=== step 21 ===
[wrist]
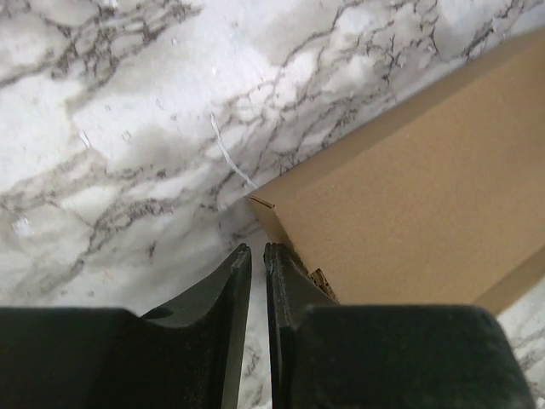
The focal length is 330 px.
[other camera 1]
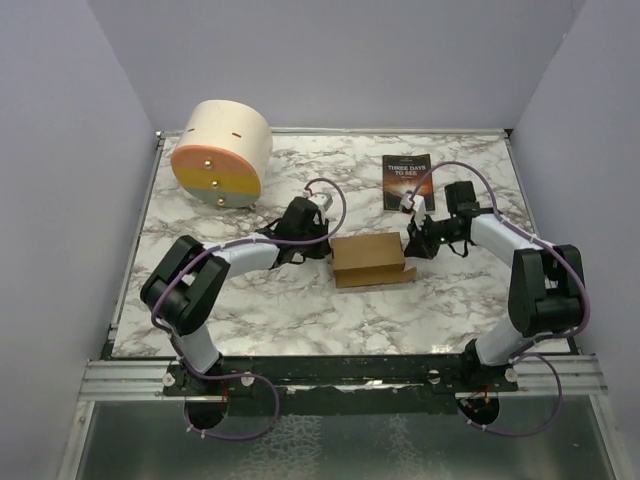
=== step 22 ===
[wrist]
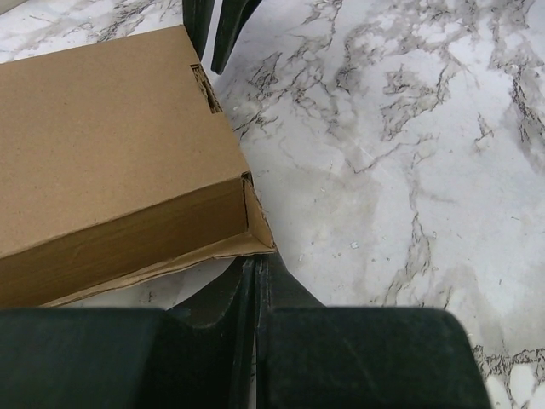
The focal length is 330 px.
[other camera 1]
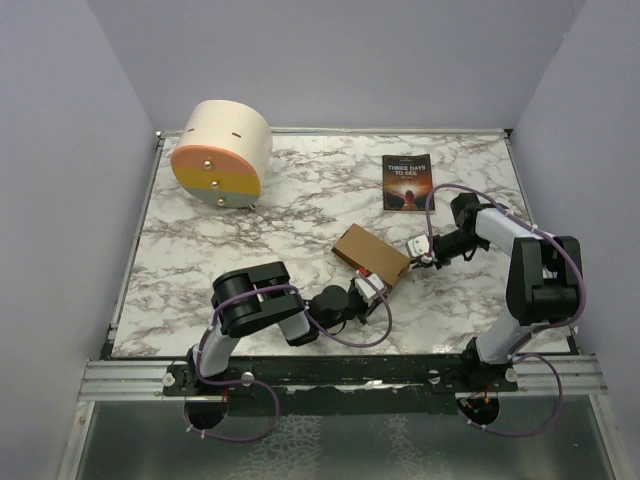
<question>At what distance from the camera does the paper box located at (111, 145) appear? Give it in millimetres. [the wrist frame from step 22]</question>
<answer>Around 122 millimeters</answer>
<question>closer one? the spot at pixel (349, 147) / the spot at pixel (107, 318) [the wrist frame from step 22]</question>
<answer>The spot at pixel (107, 318)</answer>
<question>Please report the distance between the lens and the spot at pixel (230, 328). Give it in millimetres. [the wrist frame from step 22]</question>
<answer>Around 61 millimeters</answer>
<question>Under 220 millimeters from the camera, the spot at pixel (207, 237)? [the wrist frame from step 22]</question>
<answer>Yes</answer>
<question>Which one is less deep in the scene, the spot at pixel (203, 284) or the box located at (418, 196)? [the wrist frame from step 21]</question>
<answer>The spot at pixel (203, 284)</answer>
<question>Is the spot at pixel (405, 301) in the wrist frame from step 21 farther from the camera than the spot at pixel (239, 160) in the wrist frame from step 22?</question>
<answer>Yes</answer>
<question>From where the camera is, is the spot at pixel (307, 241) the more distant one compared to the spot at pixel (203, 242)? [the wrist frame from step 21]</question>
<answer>No</answer>
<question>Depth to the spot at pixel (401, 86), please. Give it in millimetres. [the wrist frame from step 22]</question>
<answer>Around 227 millimeters</answer>
